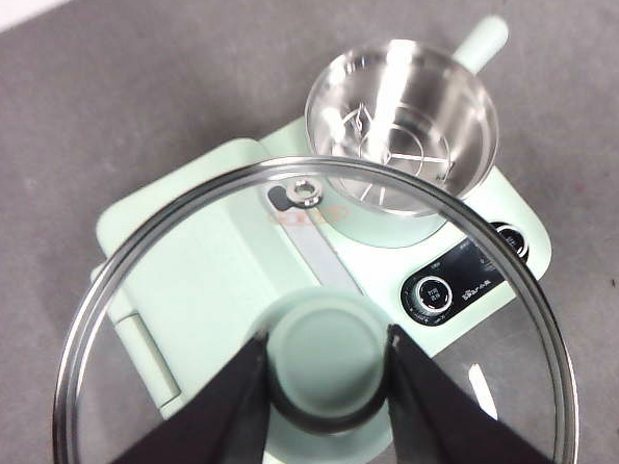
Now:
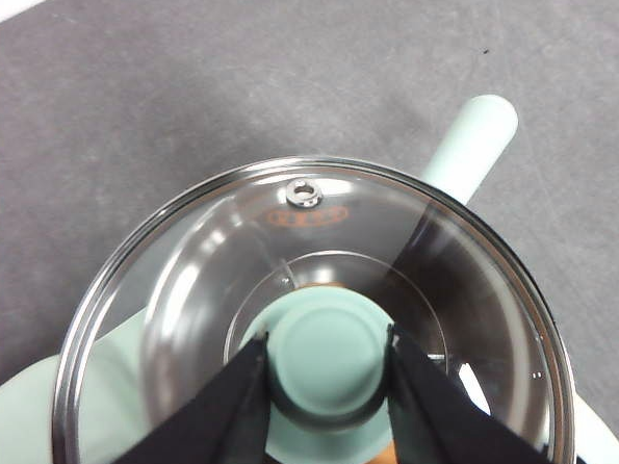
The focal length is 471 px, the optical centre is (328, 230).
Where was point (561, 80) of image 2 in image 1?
[554, 26]
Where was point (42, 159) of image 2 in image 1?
[200, 47]
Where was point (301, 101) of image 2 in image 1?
[370, 24]
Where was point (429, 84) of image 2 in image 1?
[460, 20]
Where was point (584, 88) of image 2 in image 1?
[570, 33]
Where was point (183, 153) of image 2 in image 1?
[290, 51]
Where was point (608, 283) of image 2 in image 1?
[561, 159]
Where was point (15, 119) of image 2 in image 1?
[181, 19]
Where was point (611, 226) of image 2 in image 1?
[570, 125]
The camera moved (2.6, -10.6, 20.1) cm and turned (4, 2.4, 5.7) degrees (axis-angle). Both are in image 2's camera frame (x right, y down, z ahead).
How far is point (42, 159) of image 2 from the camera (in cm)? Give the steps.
In image 1: (200, 47)
Lens distortion: small
Corrected for the turn = (200, 47) rotated by (-4, -2.4, -5.7) degrees = (166, 96)
Shift in x = 166 − 42 = 124 px
Pixels from centre = 166 − 328 = -162 px
Depth = (focal length × move right − pixels from centre × move ahead) ÷ shift = (471 × 2.6 − (-162) × 20.1) ÷ 124 = (1224.6 − (-3256.2)) ÷ 124 = 4480.8 ÷ 124 = 36.1 cm
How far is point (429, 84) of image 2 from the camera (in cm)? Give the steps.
In image 1: (460, 20)
Lens distortion: small
Corrected for the turn = (460, 20) rotated by (-4, -2.4, -5.7) degrees = (417, 50)
Shift in y = 50 − 84 = -34 px
Pixels from centre = 50 − 230 = -180 px
Depth = (focal length × move down − pixels from centre × move ahead) ÷ shift = (471 × (-10.6) − (-180) × 20.1) ÷ (-34) = (-4992.6 − (-3618)) ÷ (-34) = -1374.6 ÷ (-34) = 40.4 cm
